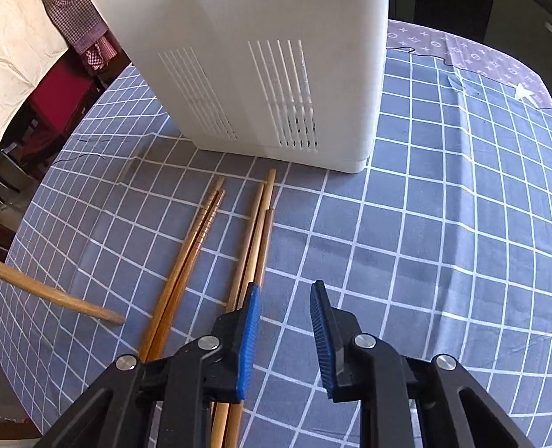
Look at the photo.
The point at (325,140) is at a depth of 6 in.
The distance from the camera to the point at (158,310) is 6 in.
Between the point at (282,255) and the point at (368,11), the one more in the foreground is the point at (368,11).
The point at (317,314) sits 4 in from the camera.
A string stretched from the point at (476,377) to the point at (325,140) would measure 6 in.
